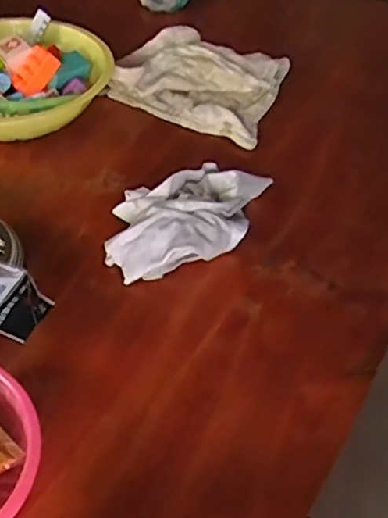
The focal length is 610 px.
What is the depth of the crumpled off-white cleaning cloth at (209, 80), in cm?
80.2
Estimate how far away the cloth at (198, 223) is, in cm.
62.5
